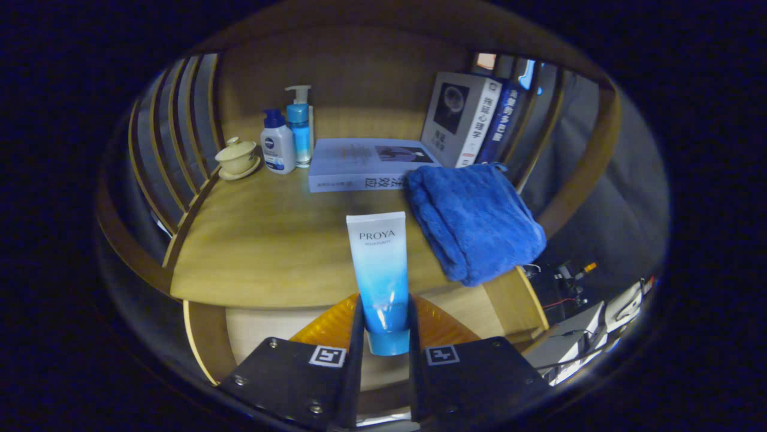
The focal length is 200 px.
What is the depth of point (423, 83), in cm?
29.9
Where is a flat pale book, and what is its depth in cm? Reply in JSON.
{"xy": [362, 164], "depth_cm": 30.3}
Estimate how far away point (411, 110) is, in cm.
35.1
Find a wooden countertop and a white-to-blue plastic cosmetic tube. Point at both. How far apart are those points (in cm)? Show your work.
Wooden countertop: pixel (263, 240), depth ~ 21.2 cm
White-to-blue plastic cosmetic tube: pixel (379, 272), depth ~ 12.1 cm
Gap in the image plane ~ 15.2 cm
Depth gap = 21.2 - 12.1 = 9.1 cm
Distance = sqrt(gap in the image plane**2 + depth gap**2) = sqrt(15.2**2 + 9.1**2) = 17.7 cm
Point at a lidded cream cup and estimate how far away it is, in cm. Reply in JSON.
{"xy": [238, 158], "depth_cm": 24.2}
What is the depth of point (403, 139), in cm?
40.8
